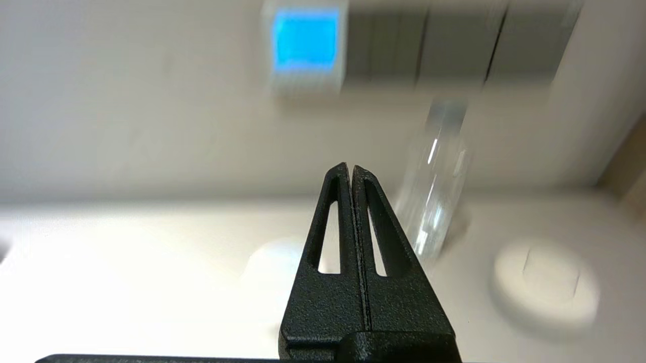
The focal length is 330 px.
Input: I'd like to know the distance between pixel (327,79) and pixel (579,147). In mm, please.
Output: 375 mm.
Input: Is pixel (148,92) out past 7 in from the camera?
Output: Yep.
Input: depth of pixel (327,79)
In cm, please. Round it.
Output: 38 cm.
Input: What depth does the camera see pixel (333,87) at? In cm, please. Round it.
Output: 38 cm.
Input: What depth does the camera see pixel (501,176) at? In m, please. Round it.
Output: 0.49 m.
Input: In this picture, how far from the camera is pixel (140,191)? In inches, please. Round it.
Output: 19 in.
